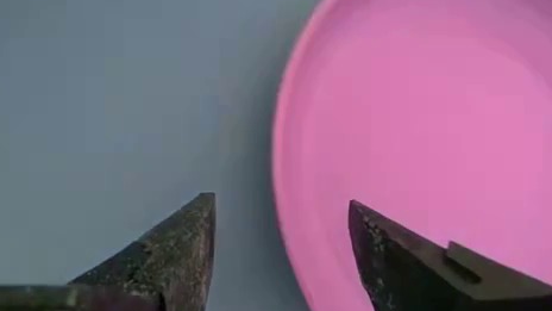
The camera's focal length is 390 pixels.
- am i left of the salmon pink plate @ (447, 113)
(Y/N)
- Y.
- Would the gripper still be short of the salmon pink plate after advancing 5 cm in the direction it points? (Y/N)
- Y.
